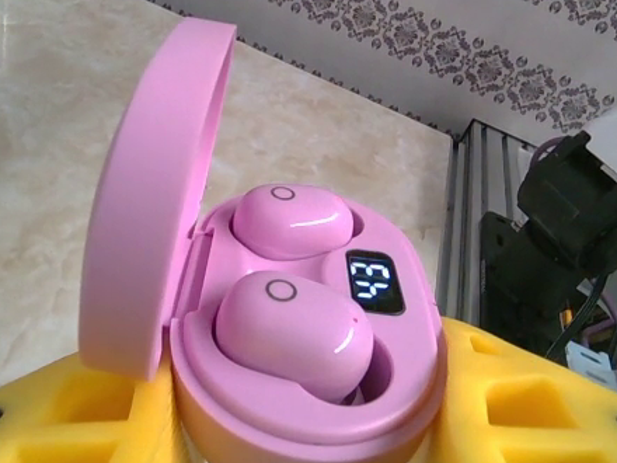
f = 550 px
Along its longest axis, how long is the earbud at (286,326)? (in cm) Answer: 2.1 centimeters
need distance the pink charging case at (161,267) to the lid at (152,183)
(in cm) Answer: 1.0 centimeters
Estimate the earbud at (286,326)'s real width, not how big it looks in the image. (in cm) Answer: 1.3 centimeters
